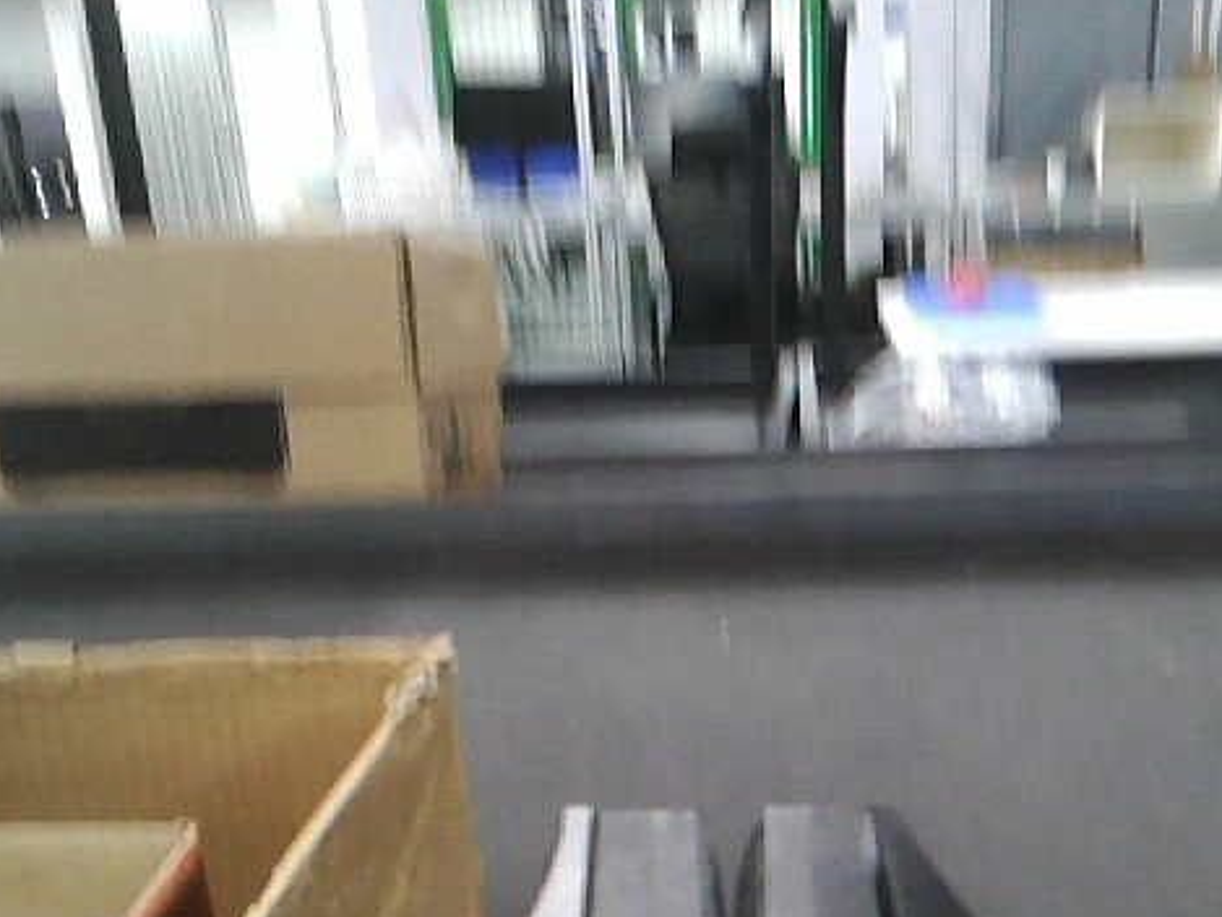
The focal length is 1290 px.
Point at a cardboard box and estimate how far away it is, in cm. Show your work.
Location: (175, 371)
Edge pixels: (198, 240), (201, 498)
Apparent span = √((201 - 198)² + (498 - 240)²) = 258 px
Physical span ≈ 19.7 cm
Distance from the camera = focal length · physical span / apparent span = 1290 · 19.7 / 258 = 98.5 cm
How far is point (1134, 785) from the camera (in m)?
0.729
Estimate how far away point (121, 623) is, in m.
0.965
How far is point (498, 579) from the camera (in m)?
1.016
